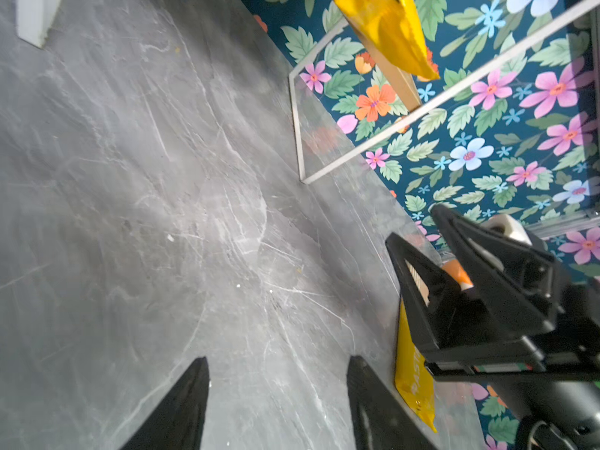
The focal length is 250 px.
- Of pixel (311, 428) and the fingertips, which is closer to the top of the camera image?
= the fingertips
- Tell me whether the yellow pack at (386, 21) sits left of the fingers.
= no
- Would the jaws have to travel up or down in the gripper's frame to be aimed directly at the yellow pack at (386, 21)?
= up
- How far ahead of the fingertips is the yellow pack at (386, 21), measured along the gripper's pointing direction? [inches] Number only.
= 5.3
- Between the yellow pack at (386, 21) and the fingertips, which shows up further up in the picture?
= the yellow pack at (386, 21)
